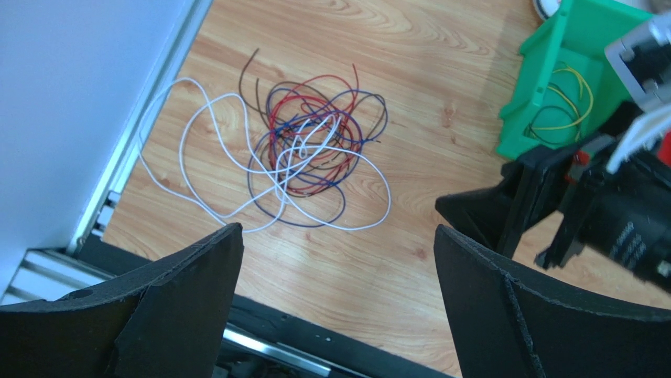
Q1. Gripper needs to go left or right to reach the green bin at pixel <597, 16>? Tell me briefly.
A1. With the gripper as reference, the green bin at pixel <597, 16> sits to the right.

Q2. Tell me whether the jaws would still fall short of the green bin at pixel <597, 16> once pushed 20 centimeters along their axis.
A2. yes

